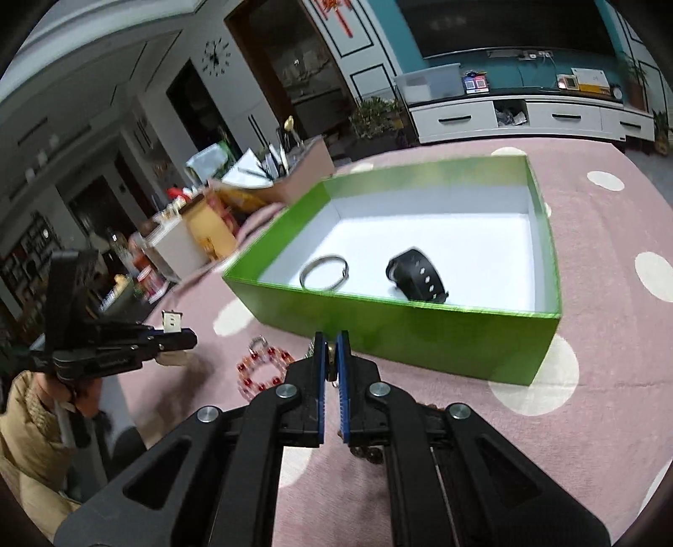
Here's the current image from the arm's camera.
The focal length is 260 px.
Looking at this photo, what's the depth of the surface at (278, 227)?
Around 11.9in.
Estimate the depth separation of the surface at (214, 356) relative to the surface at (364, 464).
The surface at (214, 356) is farther by 5.6in.
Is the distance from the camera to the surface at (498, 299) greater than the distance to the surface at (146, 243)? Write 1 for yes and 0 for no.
0
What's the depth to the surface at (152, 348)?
I'd say 7.2in.
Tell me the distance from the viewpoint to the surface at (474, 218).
That's 10.4in.
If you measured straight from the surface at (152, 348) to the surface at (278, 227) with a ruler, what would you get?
~7.7in
